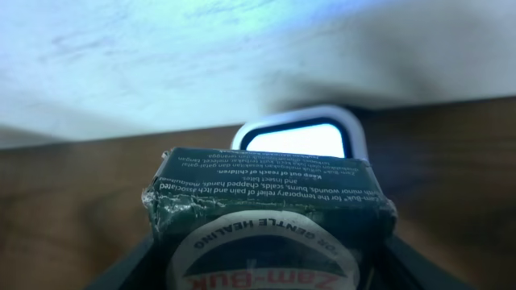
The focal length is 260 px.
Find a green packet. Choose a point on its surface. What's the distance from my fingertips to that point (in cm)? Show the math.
Where the fingertips would meet: pixel (255, 239), depth ≈ 9.5 cm
Green packet: pixel (272, 221), depth ≈ 6.5 cm
Forward = object depth - fingertip depth = 6.5 - 9.5 = -3.0 cm
Right of the fingertips ≈ 0.4 cm
Down from the fingertips ≈ -1.6 cm
Straight-line distance = √(forward² + right² + down²) = √((-3.0)² + 0.4² + (-1.6)²) = 3.4 cm
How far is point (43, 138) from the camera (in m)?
0.383
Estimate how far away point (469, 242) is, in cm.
18.8
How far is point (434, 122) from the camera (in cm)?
22.7
